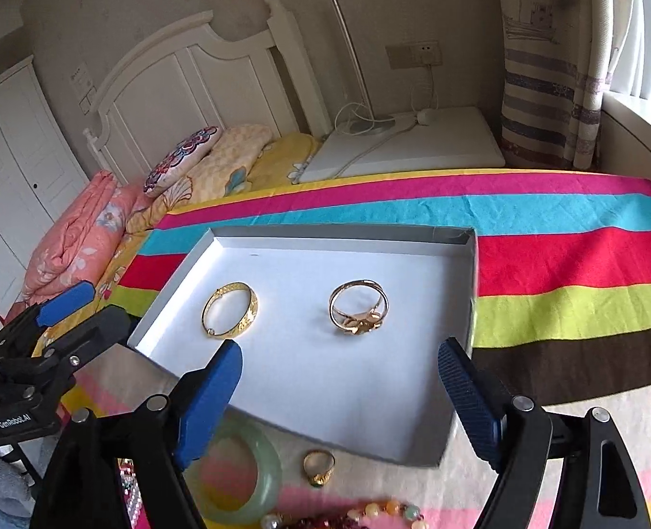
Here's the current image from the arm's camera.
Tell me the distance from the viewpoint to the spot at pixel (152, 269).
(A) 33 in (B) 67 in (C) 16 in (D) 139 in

(C) 16 in

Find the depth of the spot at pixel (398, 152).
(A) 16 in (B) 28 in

(B) 28 in

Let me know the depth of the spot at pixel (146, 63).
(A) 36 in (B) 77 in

(A) 36 in

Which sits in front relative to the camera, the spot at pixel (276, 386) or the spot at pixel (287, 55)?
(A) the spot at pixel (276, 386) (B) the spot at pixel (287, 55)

(A) the spot at pixel (276, 386)

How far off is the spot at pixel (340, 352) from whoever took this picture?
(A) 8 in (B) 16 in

(A) 8 in

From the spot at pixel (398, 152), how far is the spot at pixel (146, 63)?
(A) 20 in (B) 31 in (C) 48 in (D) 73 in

(C) 48 in

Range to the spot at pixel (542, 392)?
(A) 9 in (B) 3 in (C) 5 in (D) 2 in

(C) 5 in

